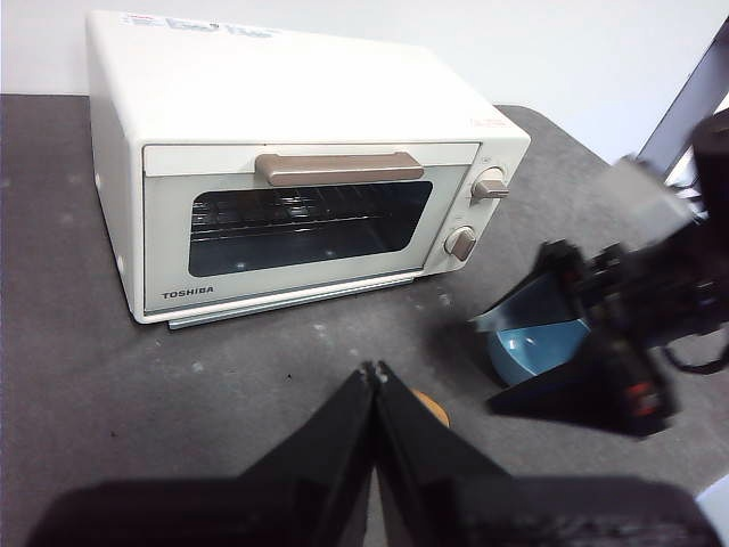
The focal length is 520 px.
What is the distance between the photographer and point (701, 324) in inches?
12.59

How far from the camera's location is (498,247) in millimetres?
723

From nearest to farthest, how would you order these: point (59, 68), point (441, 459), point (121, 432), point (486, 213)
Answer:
point (441, 459)
point (121, 432)
point (486, 213)
point (59, 68)

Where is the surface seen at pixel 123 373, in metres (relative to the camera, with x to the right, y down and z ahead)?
(-0.206, 0.082, 0.430)

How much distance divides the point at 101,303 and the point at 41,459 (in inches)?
6.00

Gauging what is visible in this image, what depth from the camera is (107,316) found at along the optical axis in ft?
1.53

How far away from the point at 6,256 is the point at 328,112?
0.33 metres

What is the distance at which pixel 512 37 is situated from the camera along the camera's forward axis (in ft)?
3.43

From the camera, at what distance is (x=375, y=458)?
0.12 meters

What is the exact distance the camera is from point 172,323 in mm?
455

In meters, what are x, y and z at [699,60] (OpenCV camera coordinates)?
(0.946, -0.616, 1.497)

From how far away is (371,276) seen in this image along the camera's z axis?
0.55 meters

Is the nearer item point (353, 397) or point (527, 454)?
point (353, 397)

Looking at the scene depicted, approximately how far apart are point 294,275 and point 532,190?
0.54m

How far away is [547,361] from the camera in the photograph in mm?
547

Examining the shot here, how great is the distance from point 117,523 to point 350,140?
37.0cm

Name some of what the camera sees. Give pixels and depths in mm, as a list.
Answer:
- bowl [535,342]: 559 mm
- oven [309,170]: 370 mm

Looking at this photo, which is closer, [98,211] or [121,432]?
[121,432]
